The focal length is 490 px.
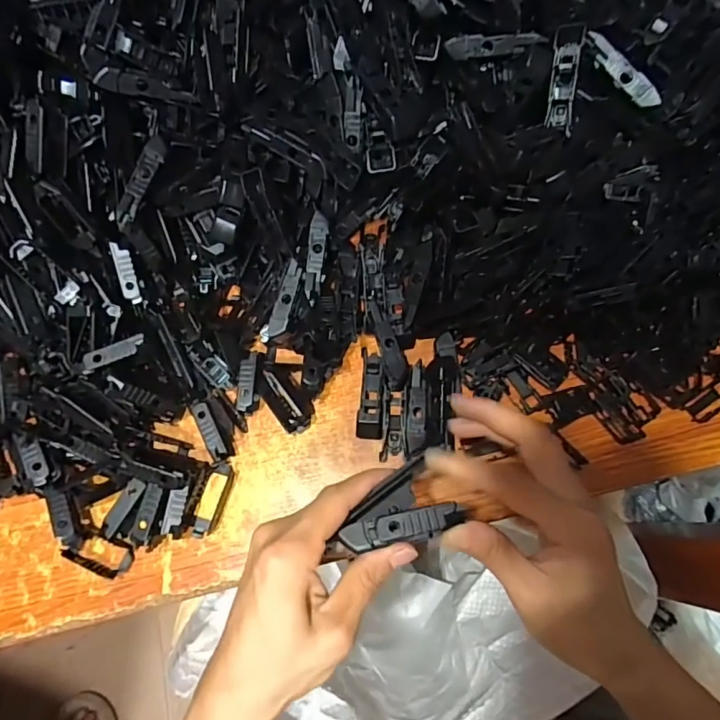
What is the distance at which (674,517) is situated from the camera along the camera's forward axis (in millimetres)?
824

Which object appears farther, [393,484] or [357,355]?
[357,355]

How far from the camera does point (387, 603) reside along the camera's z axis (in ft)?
1.777

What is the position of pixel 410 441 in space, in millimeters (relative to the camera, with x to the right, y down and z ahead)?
(35, 57, 342)

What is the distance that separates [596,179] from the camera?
1.152 feet

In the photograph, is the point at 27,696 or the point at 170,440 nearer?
the point at 170,440

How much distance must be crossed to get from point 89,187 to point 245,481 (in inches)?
9.26

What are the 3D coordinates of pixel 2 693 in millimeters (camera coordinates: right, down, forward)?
(-599, 558, 817)

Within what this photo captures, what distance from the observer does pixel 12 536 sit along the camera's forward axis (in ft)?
1.148

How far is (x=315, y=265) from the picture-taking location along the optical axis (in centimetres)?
35.2

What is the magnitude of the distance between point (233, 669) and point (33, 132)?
0.335 m

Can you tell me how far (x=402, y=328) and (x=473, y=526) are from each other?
16.4 centimetres

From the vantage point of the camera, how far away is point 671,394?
0.347 meters

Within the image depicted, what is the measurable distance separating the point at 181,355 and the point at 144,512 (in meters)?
0.112

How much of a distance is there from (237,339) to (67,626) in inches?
8.87

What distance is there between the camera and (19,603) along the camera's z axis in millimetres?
336

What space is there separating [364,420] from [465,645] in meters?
0.195

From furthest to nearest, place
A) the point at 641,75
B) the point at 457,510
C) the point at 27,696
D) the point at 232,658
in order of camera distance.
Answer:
the point at 27,696 > the point at 641,75 > the point at 457,510 > the point at 232,658

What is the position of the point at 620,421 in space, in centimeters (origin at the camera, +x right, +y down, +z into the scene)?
(18.3, 4.3, 34.3)

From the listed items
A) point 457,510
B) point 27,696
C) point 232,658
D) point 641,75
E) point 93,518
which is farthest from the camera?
point 27,696

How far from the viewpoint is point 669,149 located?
33.9 cm

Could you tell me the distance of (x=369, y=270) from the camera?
379 mm
